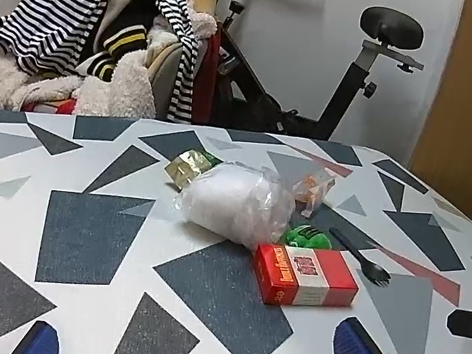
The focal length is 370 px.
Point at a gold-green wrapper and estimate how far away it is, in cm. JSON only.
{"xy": [190, 164], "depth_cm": 44.3}
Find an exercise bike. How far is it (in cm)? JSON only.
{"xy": [393, 32], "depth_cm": 84.6}
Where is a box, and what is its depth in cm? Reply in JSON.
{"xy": [292, 276], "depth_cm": 31.0}
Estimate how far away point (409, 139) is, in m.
1.20
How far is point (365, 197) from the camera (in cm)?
53.0
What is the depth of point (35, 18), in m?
0.79
